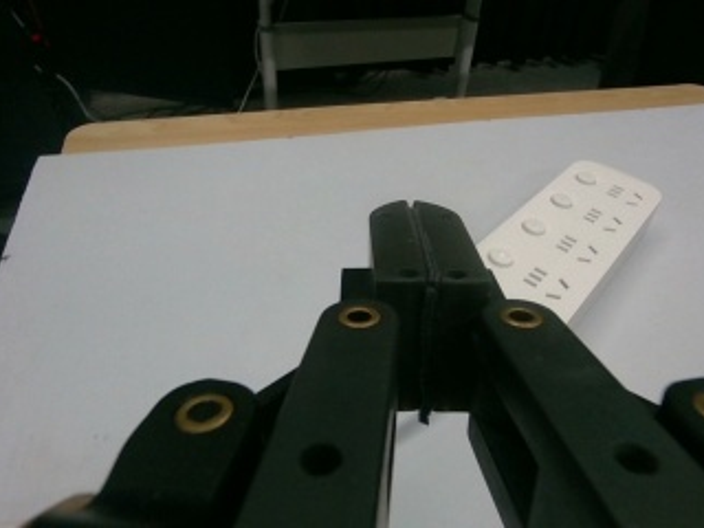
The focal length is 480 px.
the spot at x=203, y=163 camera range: 40.9 cm.
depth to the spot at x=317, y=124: 51.2 cm.
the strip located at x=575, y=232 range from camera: 30.2 cm.
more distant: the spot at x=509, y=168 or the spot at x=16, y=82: The spot at x=16, y=82.
